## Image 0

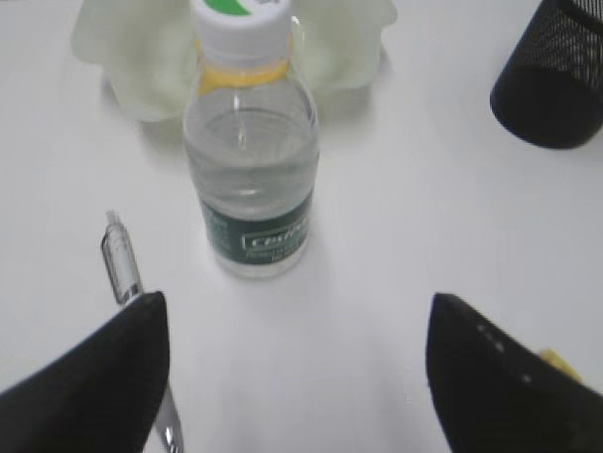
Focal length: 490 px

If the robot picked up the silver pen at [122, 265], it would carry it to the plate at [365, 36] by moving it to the right in the frame.
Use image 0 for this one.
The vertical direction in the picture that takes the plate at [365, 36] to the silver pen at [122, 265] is down.
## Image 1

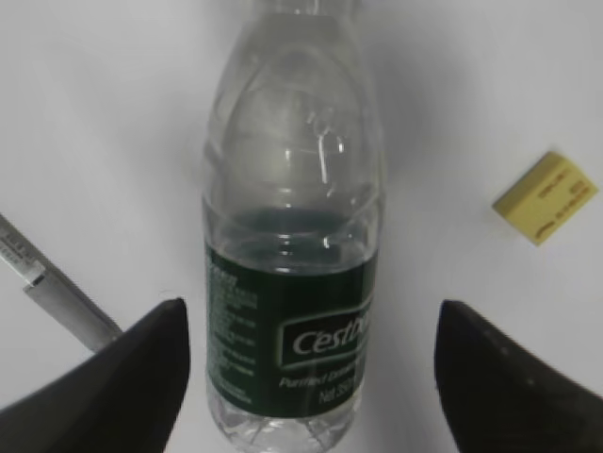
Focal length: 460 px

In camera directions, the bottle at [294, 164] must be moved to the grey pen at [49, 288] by 100 mm to the left, 50 mm down and 10 mm forward.
